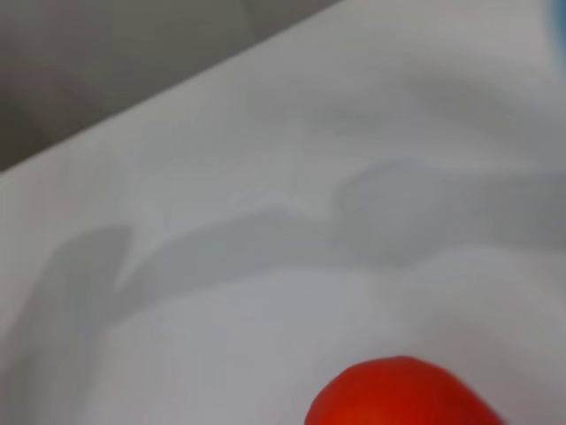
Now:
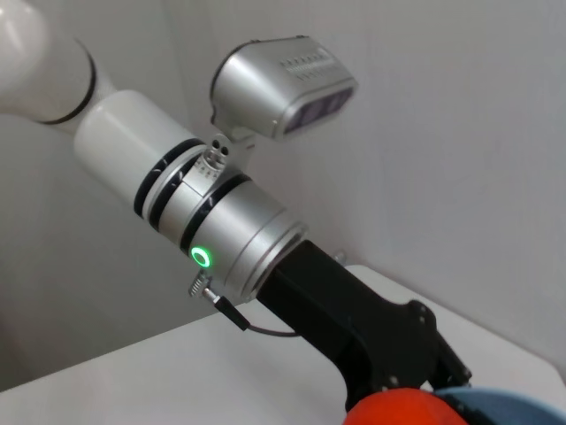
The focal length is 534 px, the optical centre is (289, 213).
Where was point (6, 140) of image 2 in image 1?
out of view
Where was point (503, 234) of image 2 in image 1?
out of view
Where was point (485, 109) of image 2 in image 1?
out of view
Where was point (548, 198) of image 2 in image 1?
out of view
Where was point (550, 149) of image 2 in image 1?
out of view
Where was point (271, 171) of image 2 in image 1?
out of view
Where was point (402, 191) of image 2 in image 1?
out of view
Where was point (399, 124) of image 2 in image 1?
out of view
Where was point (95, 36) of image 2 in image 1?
out of view
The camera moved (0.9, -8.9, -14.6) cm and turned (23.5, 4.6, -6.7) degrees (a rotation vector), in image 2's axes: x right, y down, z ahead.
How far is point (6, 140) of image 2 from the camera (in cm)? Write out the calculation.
In image 1: out of view, so can't triangulate
Estimated depth ~ 113.5 cm
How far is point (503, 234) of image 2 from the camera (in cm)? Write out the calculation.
In image 1: out of view, so can't triangulate
Estimated depth ~ 53.5 cm
